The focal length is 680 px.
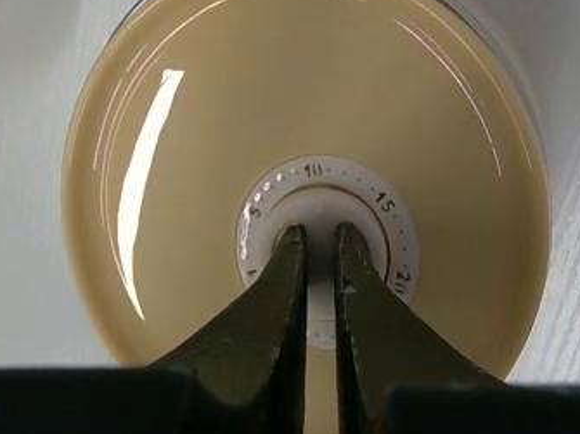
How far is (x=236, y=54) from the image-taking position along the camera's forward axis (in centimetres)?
14.4

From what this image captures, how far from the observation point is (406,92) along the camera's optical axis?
0.450 feet

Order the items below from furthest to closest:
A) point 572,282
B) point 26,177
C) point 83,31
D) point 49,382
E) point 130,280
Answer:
point 26,177
point 83,31
point 572,282
point 130,280
point 49,382

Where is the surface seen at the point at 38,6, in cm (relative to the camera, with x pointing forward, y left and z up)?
(24.1, 8.9, 7.5)

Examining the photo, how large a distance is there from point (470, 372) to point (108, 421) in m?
0.050

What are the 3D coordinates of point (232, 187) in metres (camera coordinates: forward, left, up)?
(0.153, 0.013, 0.007)

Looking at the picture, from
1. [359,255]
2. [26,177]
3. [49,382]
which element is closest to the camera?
[49,382]

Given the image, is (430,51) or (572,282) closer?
(430,51)

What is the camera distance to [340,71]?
13.9 centimetres

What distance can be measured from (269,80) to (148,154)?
34 millimetres

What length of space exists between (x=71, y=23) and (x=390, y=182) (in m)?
0.149

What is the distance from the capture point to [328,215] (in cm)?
14.7

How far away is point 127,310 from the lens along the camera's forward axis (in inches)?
6.73

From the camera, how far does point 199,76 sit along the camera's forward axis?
0.147 metres

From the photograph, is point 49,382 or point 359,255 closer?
point 49,382

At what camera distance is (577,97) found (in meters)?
0.186

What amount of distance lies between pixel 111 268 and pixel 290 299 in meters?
0.079

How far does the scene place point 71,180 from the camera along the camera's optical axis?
0.539ft

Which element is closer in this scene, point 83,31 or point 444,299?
point 444,299

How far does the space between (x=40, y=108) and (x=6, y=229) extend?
5.4cm

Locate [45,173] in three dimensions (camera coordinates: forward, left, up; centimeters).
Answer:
(26.2, 9.2, 1.7)

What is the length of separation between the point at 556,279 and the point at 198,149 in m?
0.120

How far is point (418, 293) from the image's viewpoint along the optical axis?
0.498 feet
